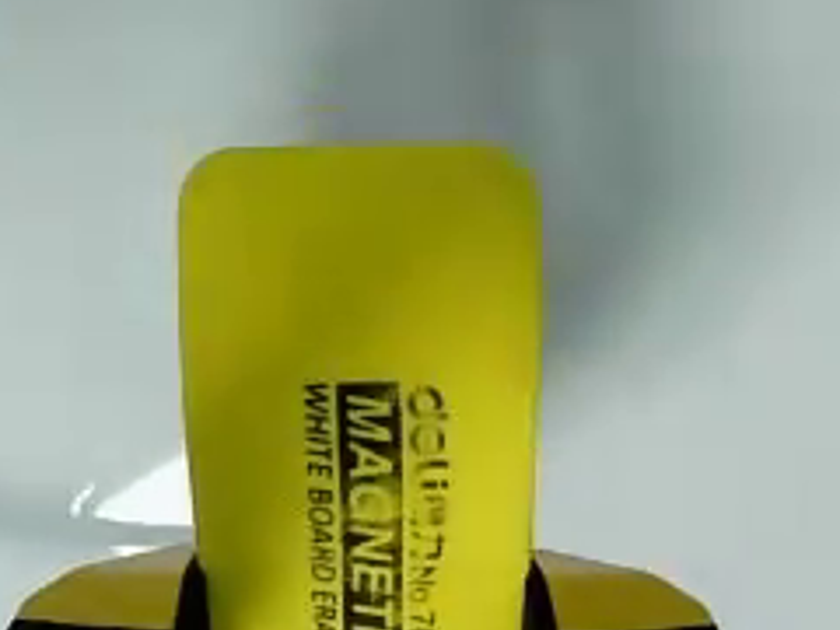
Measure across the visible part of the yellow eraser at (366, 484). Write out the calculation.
Real size ≈ 4.3 cm
Endpoints: (194, 484), (530, 484)
Size in pixels = 530 - 194 = 336 px
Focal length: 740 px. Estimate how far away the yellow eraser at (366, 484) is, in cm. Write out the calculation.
Depth = focal length × real size / size in pixels = 740 × 4.3 / 336 = 9.5 cm
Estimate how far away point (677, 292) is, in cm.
17.3
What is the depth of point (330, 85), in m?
0.168
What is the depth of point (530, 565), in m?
0.094
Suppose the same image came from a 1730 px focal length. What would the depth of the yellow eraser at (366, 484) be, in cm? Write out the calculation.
Depth = focal length × real size / size in pixels = 1730 × 4.3 / 336 = 22.1 cm
